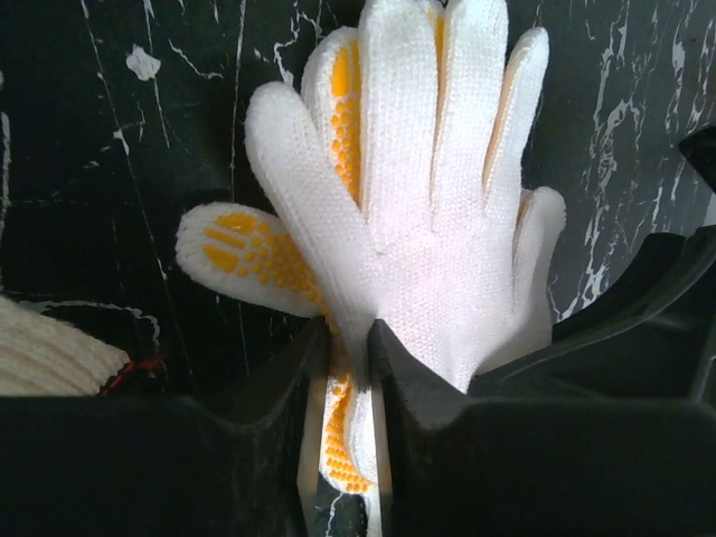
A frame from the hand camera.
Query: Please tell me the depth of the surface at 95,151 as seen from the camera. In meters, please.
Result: Roughly 0.094 m.
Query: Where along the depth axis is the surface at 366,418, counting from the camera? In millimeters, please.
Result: 155 mm.
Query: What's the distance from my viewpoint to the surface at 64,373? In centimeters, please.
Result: Looks like 8.7 cm.
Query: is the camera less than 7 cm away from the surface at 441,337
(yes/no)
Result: no
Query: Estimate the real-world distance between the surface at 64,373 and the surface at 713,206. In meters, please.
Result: It comes to 0.563 m.
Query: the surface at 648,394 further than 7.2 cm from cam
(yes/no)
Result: yes
